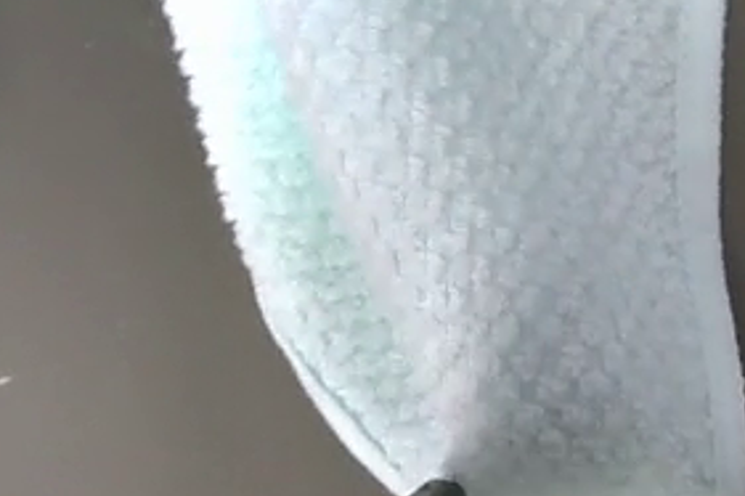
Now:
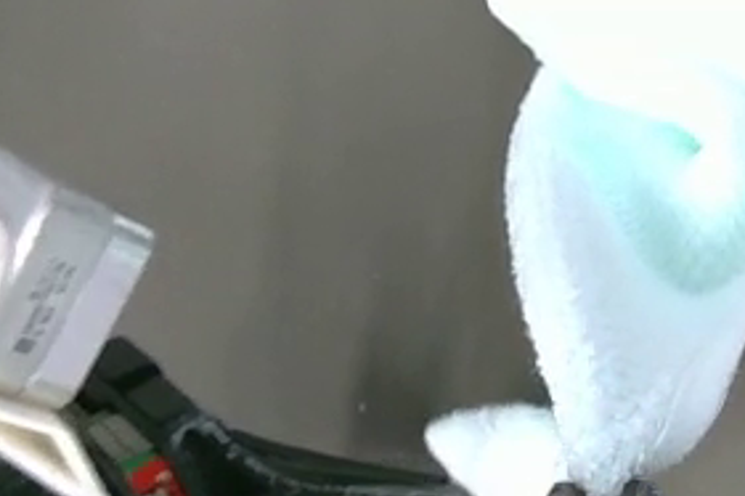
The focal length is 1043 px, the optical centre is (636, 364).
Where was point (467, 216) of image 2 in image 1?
out of view
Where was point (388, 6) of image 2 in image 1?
out of view
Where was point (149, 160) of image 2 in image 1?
out of view
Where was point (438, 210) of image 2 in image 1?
out of view
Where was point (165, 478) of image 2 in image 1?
moved
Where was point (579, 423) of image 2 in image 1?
moved
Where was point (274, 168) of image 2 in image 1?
out of view
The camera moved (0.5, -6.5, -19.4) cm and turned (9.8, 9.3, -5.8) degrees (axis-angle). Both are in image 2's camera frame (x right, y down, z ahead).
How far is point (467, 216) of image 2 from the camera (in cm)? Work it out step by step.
Match in image 1: out of view, so can't triangulate
Estimated depth ~ 35.2 cm
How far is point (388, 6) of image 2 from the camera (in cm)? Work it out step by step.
Match in image 1: out of view, so can't triangulate
Estimated depth ~ 35.6 cm
